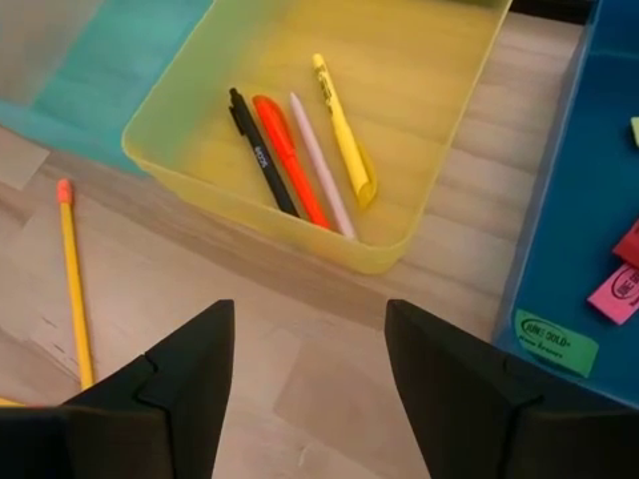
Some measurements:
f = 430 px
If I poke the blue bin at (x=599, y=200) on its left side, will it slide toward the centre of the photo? No.
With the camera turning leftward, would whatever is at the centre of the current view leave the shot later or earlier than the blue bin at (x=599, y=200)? Later.
